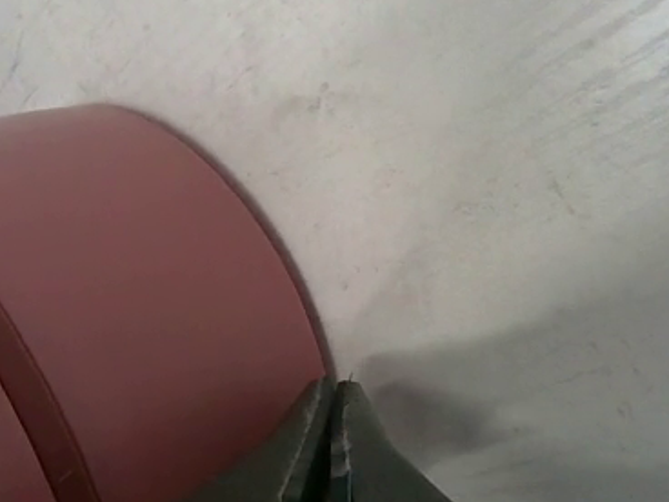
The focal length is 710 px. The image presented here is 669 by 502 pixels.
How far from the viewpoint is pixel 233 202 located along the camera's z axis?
0.529 feet

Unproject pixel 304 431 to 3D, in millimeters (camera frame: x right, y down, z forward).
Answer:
(-5, 28, 109)

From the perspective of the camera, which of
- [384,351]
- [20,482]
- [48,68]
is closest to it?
[20,482]

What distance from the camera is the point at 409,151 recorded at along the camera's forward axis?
0.454 feet

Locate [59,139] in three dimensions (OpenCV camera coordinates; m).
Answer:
(-0.057, -0.023, 0.153)

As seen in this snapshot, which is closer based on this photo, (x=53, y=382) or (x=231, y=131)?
(x=53, y=382)

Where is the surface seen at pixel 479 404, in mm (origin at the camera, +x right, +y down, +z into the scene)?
(30, 32, 143)

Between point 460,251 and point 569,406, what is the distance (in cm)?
3.6

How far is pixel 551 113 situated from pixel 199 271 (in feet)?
0.24

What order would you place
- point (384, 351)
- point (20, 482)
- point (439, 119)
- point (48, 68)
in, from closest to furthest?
1. point (20, 482)
2. point (439, 119)
3. point (384, 351)
4. point (48, 68)

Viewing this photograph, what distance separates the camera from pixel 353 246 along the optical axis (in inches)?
6.01

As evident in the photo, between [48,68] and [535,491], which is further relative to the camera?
[48,68]

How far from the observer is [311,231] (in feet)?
0.52

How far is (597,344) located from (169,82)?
113 mm

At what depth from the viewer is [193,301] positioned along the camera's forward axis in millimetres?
143

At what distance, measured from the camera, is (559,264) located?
12.5cm

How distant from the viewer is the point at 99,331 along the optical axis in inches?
5.00

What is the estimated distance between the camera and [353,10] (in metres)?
0.14

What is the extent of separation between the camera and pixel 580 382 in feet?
0.42

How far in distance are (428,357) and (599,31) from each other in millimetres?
70

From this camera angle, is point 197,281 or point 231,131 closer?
point 197,281

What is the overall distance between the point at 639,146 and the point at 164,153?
0.10 m
